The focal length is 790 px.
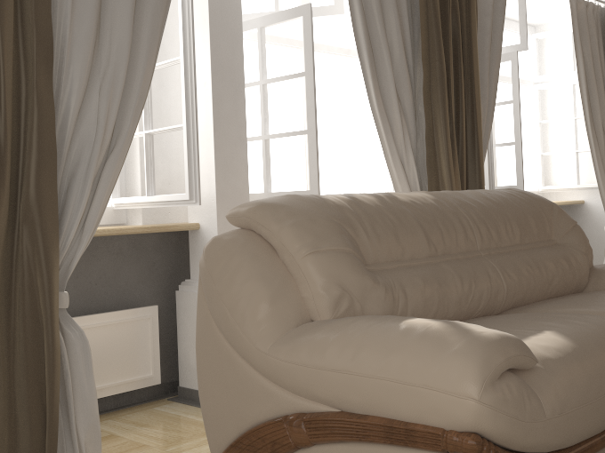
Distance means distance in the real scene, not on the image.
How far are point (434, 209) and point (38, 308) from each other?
4.51 feet

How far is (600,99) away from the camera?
5611 millimetres

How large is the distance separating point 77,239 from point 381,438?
1.26 metres

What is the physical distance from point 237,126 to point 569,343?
188 centimetres

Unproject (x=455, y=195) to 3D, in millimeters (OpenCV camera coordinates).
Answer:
(593, -120, 3062)

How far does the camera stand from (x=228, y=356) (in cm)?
228

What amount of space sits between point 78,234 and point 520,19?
3.62 metres

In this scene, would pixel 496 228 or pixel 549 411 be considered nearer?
pixel 549 411

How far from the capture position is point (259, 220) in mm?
2367

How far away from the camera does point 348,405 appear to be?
196cm

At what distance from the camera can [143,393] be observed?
11.8ft

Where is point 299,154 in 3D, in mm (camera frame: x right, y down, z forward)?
(-19, -421, 4618)

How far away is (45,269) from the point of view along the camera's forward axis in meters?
2.39

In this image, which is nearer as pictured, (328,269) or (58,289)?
(328,269)

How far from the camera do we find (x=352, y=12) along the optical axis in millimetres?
3610

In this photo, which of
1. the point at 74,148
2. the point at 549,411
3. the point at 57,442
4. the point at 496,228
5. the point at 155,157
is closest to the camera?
the point at 549,411

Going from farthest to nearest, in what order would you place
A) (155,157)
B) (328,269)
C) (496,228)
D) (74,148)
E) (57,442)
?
(155,157) > (496,228) > (74,148) > (57,442) > (328,269)

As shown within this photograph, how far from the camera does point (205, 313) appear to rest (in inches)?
93.8

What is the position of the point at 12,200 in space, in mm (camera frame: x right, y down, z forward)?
(-896, -81, 2416)

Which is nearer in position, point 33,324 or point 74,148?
point 33,324

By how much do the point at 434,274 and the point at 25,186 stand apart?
1.31 m

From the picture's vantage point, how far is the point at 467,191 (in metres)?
3.23

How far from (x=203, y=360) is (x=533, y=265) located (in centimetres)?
136
